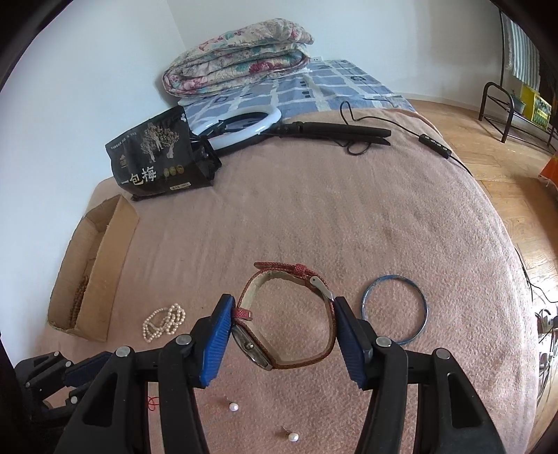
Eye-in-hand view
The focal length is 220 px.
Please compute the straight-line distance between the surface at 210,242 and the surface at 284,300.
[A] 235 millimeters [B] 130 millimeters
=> B
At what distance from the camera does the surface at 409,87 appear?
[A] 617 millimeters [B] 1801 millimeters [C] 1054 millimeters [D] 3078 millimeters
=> C
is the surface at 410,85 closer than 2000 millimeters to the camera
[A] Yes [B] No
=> A
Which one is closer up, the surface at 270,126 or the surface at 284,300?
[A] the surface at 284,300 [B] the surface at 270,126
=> A
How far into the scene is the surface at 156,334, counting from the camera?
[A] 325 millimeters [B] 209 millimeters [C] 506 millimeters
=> B
